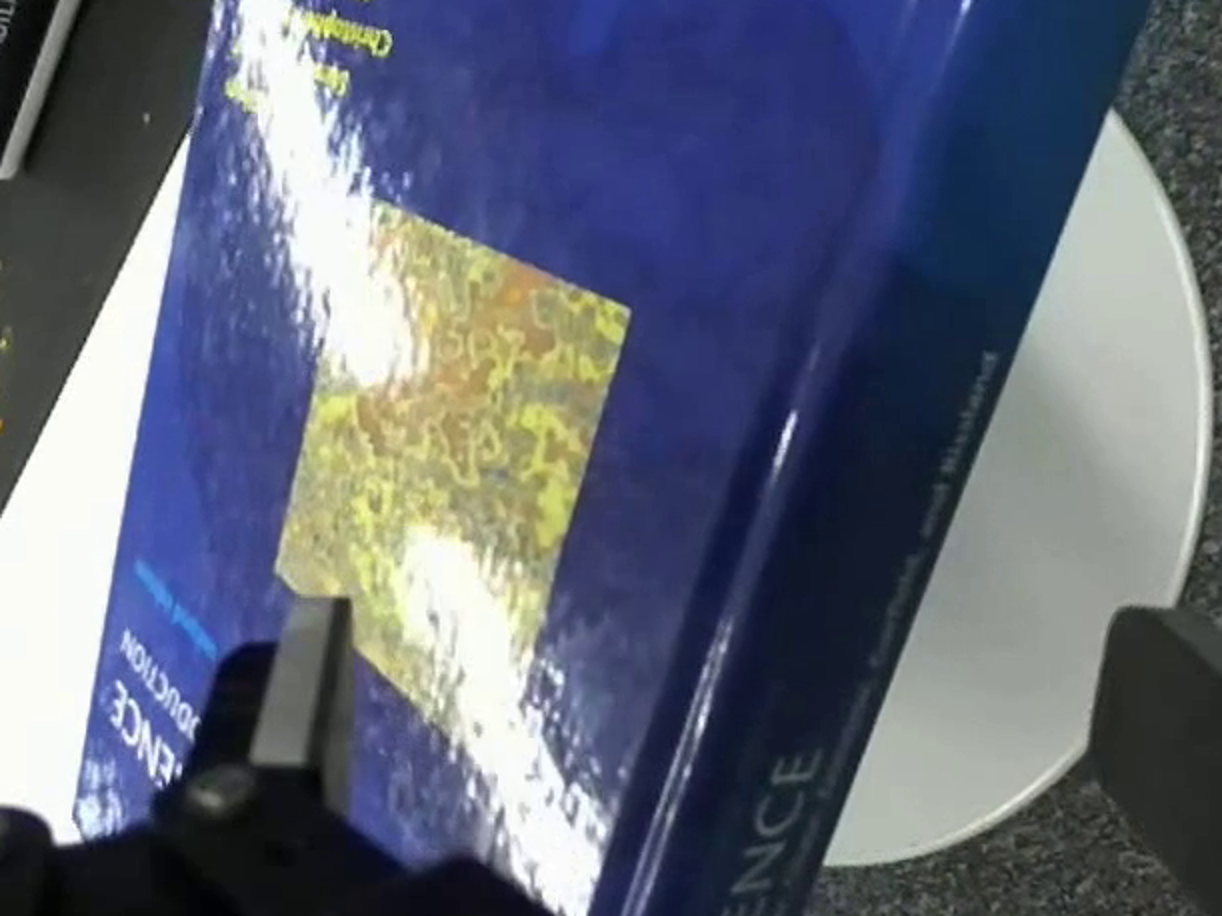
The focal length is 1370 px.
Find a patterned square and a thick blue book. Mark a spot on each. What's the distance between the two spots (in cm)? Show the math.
Patterned square: pixel (469, 345), depth: about 21.5 cm
Thick blue book: pixel (683, 19), depth: about 18.1 cm
Gap across the image: about 4.9 cm
Depth gap = 21.5 - 18.1 = 3.4 cm
Straight-line distance = sqrt(gap across the image^2 + depth gap^2) = sqrt(4.9^2 + 3.4^2) = 6.0 cm
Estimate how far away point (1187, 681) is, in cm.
13.7
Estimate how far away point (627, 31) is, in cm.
18.9
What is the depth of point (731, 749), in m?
0.179
